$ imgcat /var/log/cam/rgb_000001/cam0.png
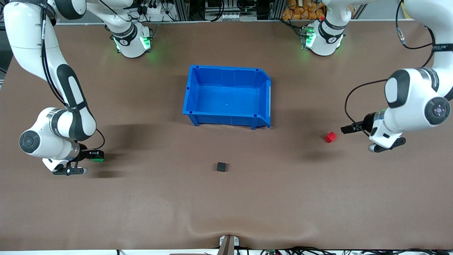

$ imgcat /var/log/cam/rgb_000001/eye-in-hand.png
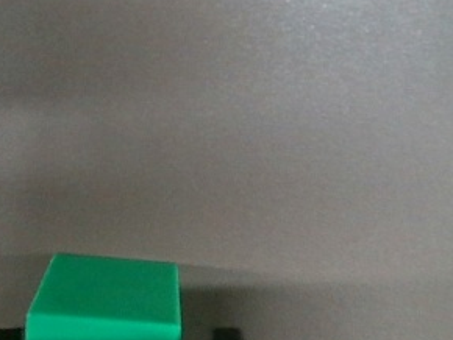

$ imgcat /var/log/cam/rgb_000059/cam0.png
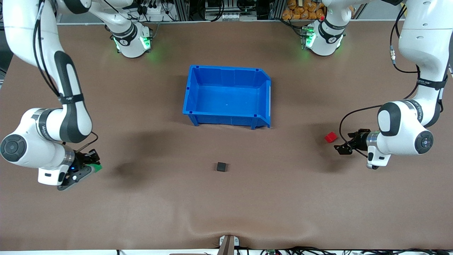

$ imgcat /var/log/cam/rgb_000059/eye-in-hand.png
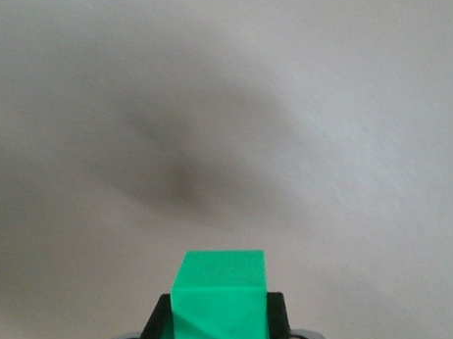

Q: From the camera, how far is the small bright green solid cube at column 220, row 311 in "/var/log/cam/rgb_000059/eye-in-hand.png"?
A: The depth is 133 mm.
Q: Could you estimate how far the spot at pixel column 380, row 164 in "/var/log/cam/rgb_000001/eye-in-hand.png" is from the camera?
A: Somewhere near 162 mm.
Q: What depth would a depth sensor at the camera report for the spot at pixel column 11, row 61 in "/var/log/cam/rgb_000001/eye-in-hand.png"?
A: Maybe 145 mm.
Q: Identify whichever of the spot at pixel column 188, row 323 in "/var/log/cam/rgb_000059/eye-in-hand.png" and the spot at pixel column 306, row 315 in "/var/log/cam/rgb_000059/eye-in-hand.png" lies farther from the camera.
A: It would be the spot at pixel column 306, row 315 in "/var/log/cam/rgb_000059/eye-in-hand.png".
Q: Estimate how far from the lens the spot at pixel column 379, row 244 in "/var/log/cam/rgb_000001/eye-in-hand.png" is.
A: Its depth is about 168 mm.
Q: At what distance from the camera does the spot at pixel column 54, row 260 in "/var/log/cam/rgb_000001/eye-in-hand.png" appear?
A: That's 156 mm.
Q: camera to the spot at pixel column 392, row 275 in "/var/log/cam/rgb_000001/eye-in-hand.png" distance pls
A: 171 mm or so.
